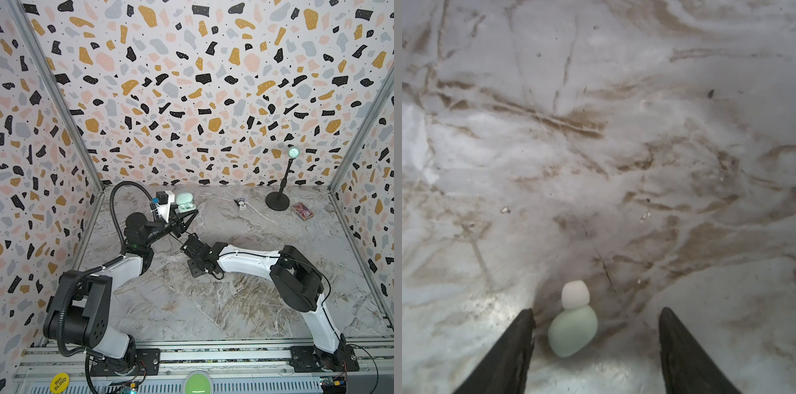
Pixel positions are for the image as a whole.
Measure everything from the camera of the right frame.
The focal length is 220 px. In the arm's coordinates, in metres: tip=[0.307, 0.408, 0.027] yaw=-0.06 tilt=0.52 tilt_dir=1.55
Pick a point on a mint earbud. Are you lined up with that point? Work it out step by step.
Mint earbud: pixel (573, 329)
Going straight down, the gripper lands at: (594, 318)
Offset right in the picture ≈ -0.009 m
Offset up in the picture ≈ -0.004 m
Picture right, in the arm's axes = (cos(yaw), sin(yaw)) = (cos(-0.06), sin(-0.06)) = (0.998, -0.060)
Picture up, in the arm's axes = (-sin(yaw), cos(yaw)) = (0.060, 0.998)
Move = offset right * picture right + offset up * picture up = -0.009 * (0.998, -0.060) + (-0.004) * (0.060, 0.998) = (-0.009, -0.003) m
New position = tip + move = (0.307, 0.408) + (-0.009, -0.003) = (0.298, 0.405) m
Distance to move = sqrt((-0.009)^2 + (-0.003)^2) = 0.009 m
Lined up (within 0.02 m)? 0.009 < 0.02, so yes
